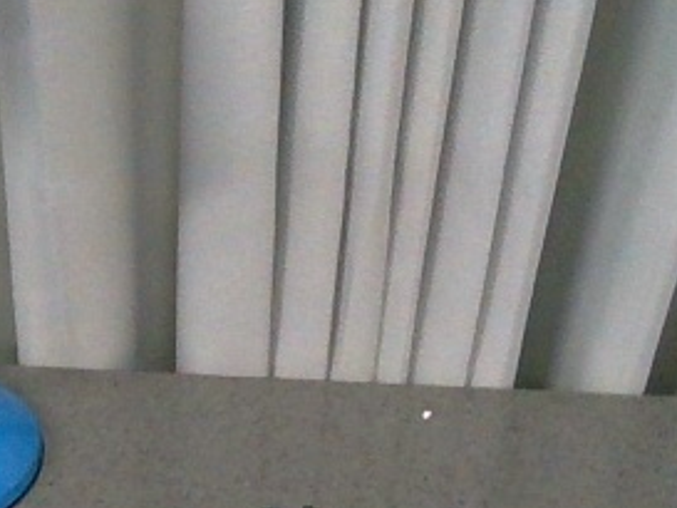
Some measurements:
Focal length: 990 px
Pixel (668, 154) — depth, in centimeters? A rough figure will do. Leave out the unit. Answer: 57
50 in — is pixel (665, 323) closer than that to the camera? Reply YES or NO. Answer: YES.
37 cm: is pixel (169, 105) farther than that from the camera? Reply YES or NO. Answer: YES.
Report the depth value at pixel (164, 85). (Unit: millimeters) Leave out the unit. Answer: 558
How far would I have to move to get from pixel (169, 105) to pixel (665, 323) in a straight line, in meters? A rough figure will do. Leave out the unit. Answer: 0.34
